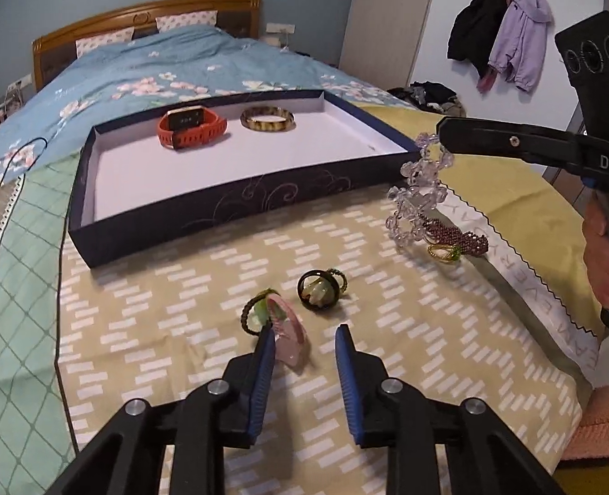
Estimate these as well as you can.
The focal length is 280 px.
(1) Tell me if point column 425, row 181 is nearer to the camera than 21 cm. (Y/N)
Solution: Y
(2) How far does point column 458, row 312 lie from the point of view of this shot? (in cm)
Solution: 15.5 cm
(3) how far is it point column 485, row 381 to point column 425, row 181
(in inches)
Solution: 4.7 in
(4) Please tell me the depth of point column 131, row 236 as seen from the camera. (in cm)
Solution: 14.3 cm
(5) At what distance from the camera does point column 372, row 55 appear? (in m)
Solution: 1.921 m
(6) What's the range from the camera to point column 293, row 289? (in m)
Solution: 0.152 m
